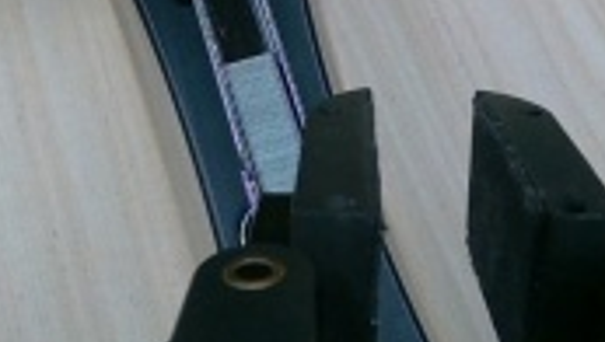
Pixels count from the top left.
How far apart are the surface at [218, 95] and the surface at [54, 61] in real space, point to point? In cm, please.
That's roughly 5.6cm.
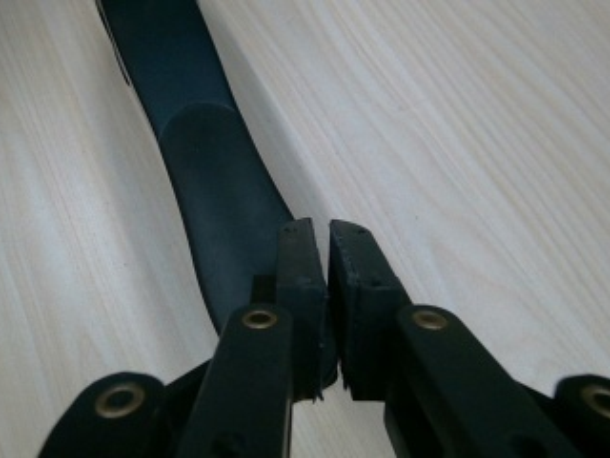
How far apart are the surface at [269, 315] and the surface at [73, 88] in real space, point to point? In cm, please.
That's roughly 22.8cm.
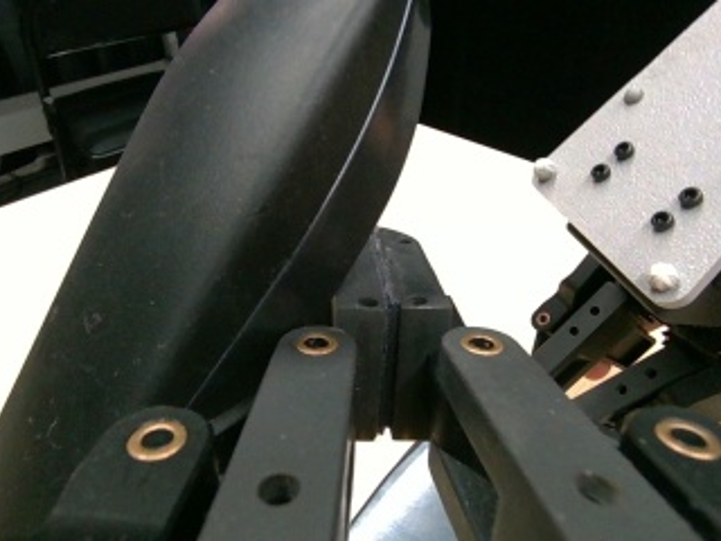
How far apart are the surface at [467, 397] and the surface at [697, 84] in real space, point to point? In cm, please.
That's roughly 10.2cm.
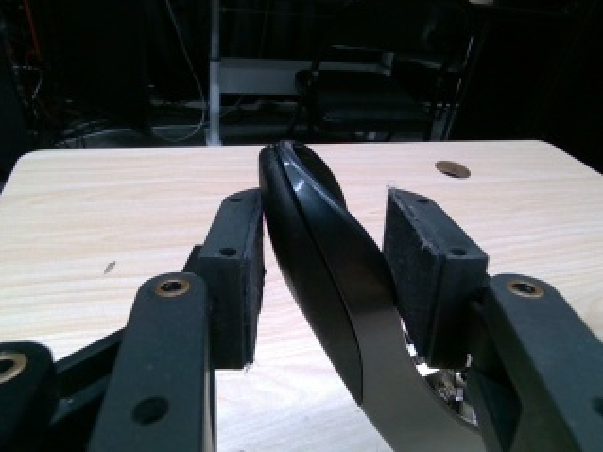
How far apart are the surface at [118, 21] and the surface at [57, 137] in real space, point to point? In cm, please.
That's roughly 55.2cm.
